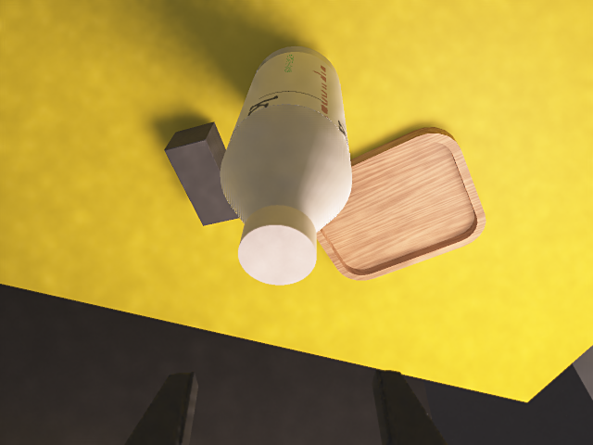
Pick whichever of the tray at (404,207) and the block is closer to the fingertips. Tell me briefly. The answer is the block.
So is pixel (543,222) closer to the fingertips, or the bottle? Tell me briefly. Looks like the bottle.
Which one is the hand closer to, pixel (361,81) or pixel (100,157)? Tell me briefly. That's pixel (361,81).
